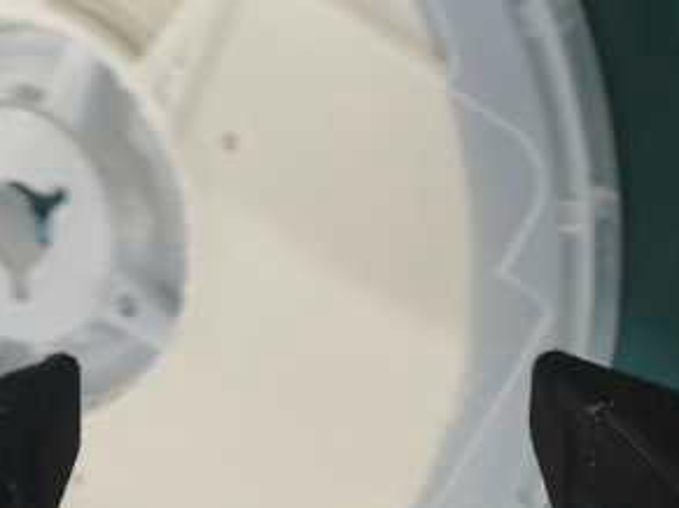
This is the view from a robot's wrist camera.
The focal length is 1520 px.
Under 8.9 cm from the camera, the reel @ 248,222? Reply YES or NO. NO.
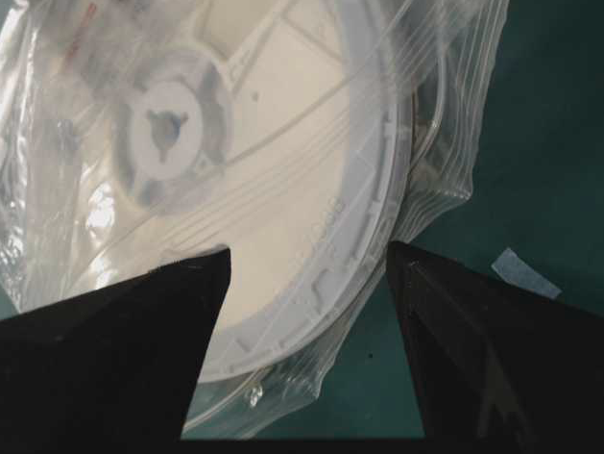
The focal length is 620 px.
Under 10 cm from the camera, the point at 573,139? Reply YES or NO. NO.
